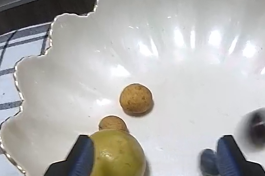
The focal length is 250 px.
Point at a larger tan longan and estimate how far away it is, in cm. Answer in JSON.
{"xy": [135, 99], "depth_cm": 20.6}
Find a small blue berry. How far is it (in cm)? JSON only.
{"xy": [208, 162], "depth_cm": 17.5}
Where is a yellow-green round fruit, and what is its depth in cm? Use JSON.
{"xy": [117, 167], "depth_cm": 14.7}
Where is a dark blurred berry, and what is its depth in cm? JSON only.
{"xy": [258, 129], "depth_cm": 20.4}
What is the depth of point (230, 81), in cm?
24.3
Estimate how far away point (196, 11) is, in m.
0.261
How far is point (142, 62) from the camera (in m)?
0.258
